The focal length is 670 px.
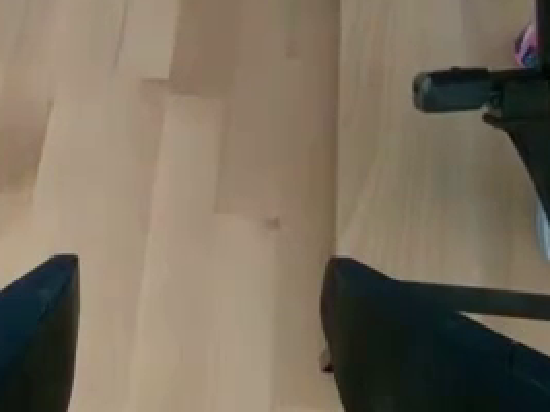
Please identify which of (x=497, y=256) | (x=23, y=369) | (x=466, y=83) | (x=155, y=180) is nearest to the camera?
(x=23, y=369)

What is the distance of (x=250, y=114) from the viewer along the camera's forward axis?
543 mm

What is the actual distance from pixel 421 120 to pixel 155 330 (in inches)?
9.33

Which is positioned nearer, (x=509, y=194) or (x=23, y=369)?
(x=23, y=369)

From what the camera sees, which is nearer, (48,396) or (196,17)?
(48,396)

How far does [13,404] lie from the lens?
0.225ft

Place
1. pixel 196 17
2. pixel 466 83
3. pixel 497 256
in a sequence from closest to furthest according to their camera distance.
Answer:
pixel 466 83, pixel 497 256, pixel 196 17

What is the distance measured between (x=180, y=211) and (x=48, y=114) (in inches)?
5.67

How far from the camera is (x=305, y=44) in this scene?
573 mm

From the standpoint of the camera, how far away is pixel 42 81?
545 millimetres

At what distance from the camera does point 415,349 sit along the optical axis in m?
0.08

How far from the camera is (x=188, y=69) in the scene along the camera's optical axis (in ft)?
1.83

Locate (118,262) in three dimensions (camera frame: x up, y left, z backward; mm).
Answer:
(-42, 117, -485)

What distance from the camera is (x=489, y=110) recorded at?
39.4 centimetres

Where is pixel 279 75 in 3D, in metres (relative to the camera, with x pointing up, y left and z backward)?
(0.108, -0.001, -0.559)

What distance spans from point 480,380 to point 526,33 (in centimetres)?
47.5

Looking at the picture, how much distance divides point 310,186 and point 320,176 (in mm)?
12

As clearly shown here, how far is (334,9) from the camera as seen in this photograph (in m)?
0.59

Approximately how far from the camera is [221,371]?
459 mm

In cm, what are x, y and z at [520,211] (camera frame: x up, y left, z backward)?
(-0.2, -15.4, -46.8)

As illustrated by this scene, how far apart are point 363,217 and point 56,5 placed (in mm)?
339

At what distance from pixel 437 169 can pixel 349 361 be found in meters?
0.39

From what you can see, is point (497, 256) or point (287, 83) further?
point (287, 83)
